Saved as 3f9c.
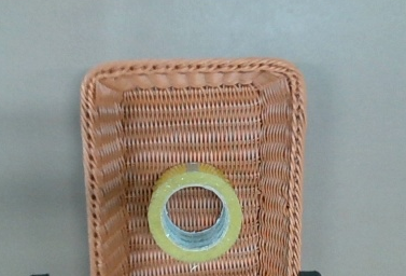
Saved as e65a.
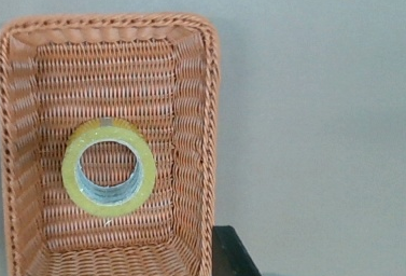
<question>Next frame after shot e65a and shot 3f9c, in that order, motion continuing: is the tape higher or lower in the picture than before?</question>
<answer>Lower.</answer>
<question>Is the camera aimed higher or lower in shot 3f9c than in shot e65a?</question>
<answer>Higher.</answer>
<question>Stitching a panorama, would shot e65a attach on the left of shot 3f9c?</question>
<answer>No.</answer>
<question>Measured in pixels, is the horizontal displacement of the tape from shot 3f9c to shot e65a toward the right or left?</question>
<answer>Left.</answer>
